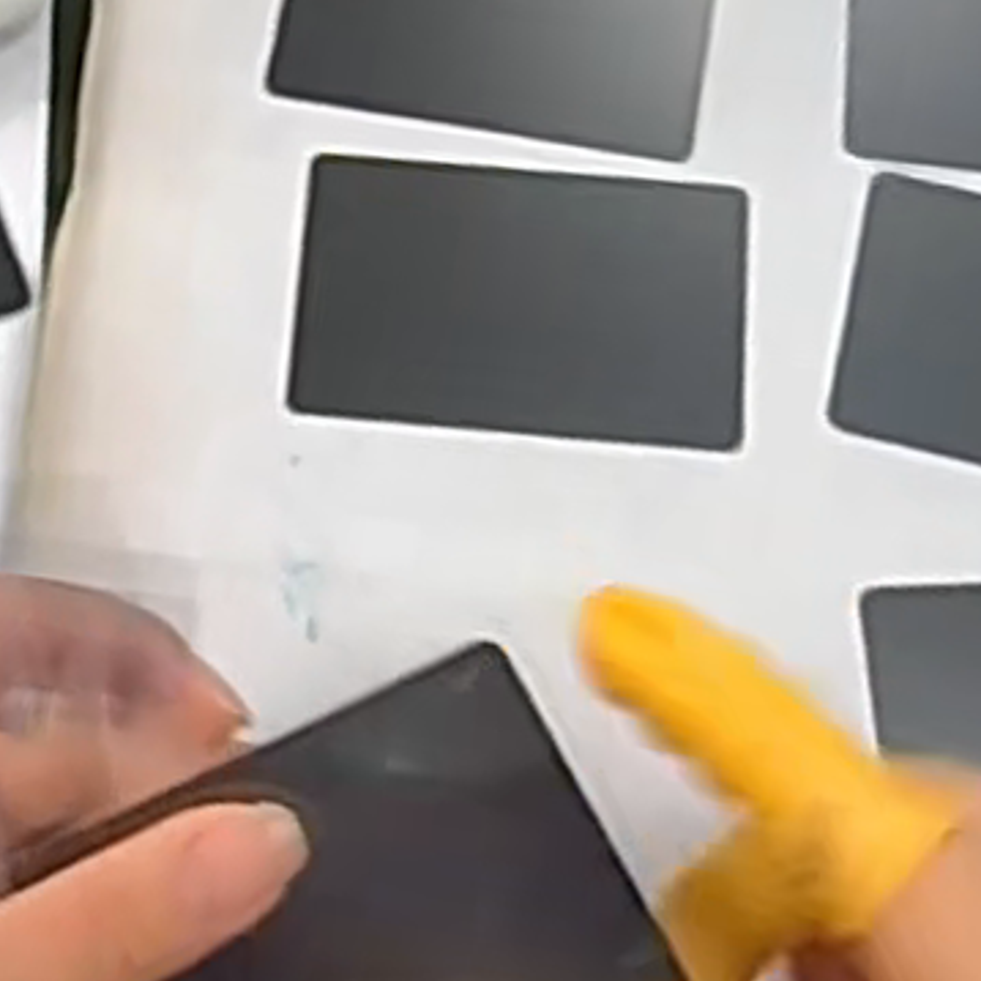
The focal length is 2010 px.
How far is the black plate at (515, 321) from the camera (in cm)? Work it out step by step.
Edge pixels: (297, 285), (743, 322)
Actual size ≈ 8.5 cm
Size in pixels = √((743 - 297)² + (322 - 285)²) = 448 px
Depth = focal length · actual size / size in pixels = 2010 · 8.5 / 448 = 38.1 cm
